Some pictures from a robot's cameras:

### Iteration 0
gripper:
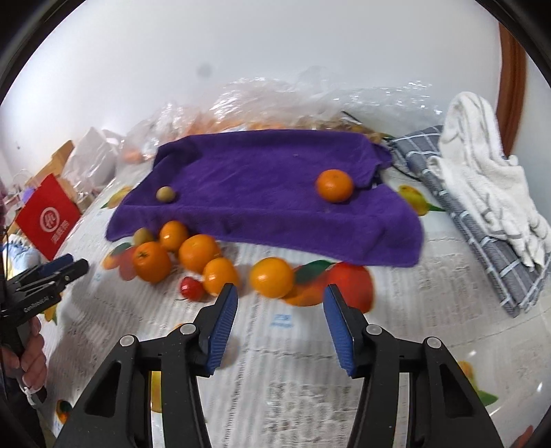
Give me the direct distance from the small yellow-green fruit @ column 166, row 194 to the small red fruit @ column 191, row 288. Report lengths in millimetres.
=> 162 mm
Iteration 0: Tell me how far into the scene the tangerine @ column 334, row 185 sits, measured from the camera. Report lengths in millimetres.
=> 221 mm

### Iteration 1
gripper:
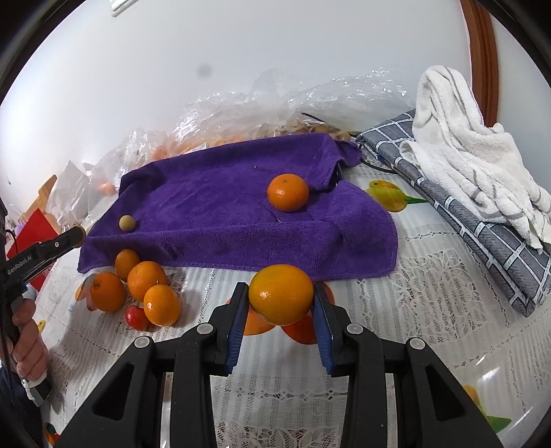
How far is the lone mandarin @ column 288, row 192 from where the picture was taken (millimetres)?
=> 198 mm
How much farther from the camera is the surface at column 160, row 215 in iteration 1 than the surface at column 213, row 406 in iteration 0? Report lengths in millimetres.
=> 145 mm
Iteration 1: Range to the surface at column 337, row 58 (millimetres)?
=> 289 mm
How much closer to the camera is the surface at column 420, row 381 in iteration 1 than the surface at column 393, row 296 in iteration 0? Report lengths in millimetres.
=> 115 mm
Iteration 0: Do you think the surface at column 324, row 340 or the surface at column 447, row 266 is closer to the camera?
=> the surface at column 324, row 340
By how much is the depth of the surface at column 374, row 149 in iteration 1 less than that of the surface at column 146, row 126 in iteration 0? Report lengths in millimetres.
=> 96 mm
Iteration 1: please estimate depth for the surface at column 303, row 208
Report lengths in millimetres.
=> 213 mm
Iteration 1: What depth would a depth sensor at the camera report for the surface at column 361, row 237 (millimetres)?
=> 142 mm
